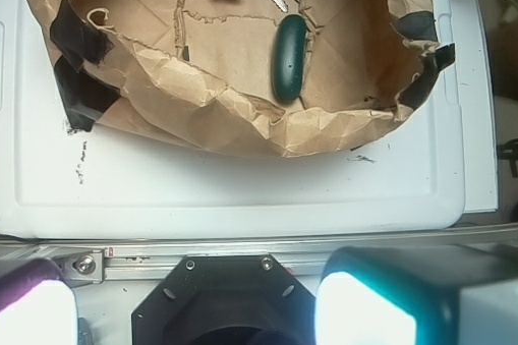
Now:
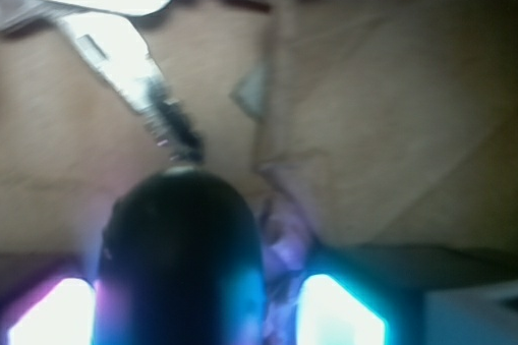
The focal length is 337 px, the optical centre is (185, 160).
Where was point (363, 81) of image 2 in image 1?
out of view
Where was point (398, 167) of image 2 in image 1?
[328, 9]
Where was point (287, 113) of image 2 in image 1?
[304, 0]
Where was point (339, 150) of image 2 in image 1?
[315, 6]
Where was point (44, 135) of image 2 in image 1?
[255, 6]
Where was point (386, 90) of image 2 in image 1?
out of view
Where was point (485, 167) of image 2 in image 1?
[349, 8]
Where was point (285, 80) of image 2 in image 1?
out of view
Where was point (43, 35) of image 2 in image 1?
out of view
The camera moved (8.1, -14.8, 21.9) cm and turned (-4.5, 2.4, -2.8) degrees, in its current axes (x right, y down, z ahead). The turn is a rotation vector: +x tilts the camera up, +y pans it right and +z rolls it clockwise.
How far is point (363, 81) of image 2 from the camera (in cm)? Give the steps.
Match in image 1: out of view, so can't triangulate
Estimated depth ≈ 5.9 cm
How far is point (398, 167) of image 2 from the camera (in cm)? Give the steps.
Match in image 1: (328, 9)
Lens distortion: too large to triangulate
Estimated depth ≈ 5.9 cm
